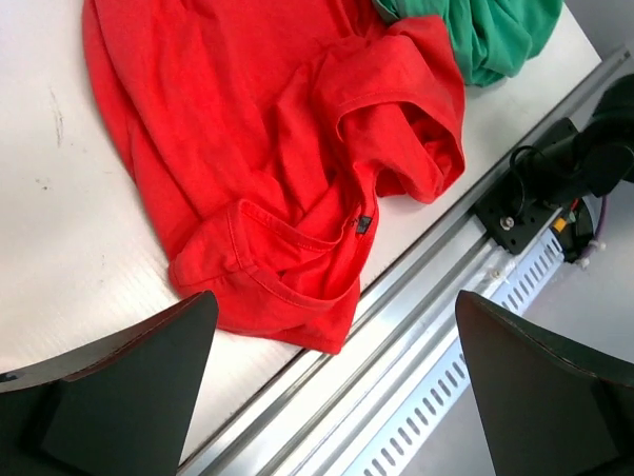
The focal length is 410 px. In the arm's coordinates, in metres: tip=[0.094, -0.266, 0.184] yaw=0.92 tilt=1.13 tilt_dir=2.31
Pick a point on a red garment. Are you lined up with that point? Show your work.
Red garment: at (260, 114)
Going straight down, the gripper lands at: (257, 319)
Offset right in the image ≈ -0.001 m
Offset up in the image ≈ 0.166 m
Image right, in the arm's axes = (cos(yaw), sin(yaw)) = (cos(0.92), sin(0.92)) = (0.606, 0.796)
Image up, in the arm's axes = (-sin(yaw), cos(yaw)) = (-0.796, 0.606)
Move = offset right × image right + offset up × image up = -0.001 × (0.606, 0.796) + 0.166 × (-0.796, 0.606) = (-0.133, 0.100) m
New position = tip + move = (0.094, -0.266) + (-0.133, 0.100) = (-0.039, -0.166) m
Distance to move = √((-0.133)² + 0.100²) = 0.166 m
Lined up (within 0.02 m)? 0.166 ≥ 0.02, so no
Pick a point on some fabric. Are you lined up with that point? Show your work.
Fabric: at (499, 31)
Going straight down, the gripper lands at: (257, 319)
Offset right in the image ≈ 0.215 m
Offset up in the image ≈ 0.278 m
Image right, in the arm's axes = (cos(yaw), sin(yaw)) = (cos(0.92), sin(0.92)) = (0.606, 0.796)
Image up, in the arm's axes = (-sin(yaw), cos(yaw)) = (-0.796, 0.606)
Move = offset right × image right + offset up × image up = 0.215 × (0.606, 0.796) + 0.278 × (-0.796, 0.606) = (-0.091, 0.340) m
New position = tip + move = (0.094, -0.266) + (-0.091, 0.340) = (0.003, 0.074) m
Distance to move = √((-0.091)² + 0.340²) = 0.352 m
Lined up (within 0.02 m)? 0.352 ≥ 0.02, so no
